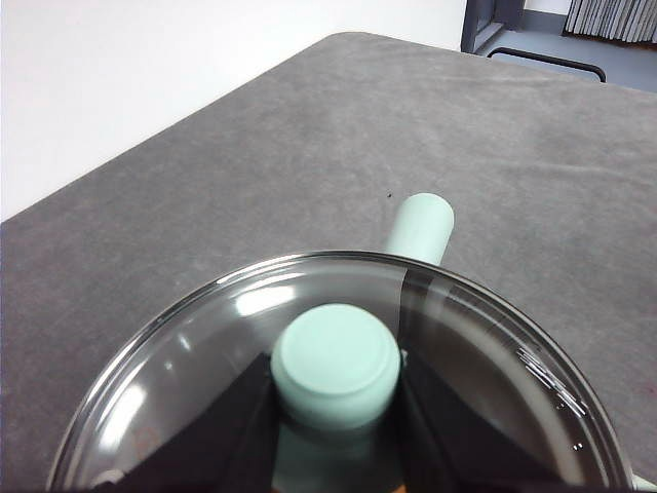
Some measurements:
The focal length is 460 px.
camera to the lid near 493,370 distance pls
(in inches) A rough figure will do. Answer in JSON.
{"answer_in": 7}

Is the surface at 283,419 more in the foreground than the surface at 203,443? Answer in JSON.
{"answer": false}

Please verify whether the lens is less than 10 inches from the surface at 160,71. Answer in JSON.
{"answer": false}

